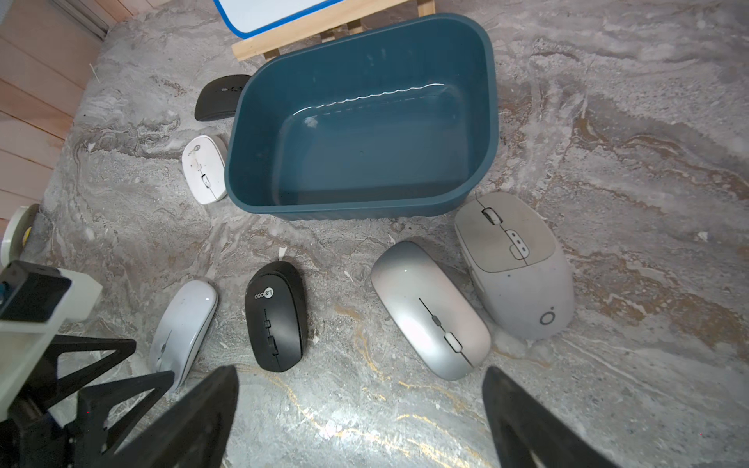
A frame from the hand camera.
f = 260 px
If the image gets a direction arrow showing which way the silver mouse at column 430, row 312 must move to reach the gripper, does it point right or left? Left
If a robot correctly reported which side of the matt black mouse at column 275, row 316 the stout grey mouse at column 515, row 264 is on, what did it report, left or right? Right
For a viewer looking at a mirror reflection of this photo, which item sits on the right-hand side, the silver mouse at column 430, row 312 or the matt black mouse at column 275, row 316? The matt black mouse
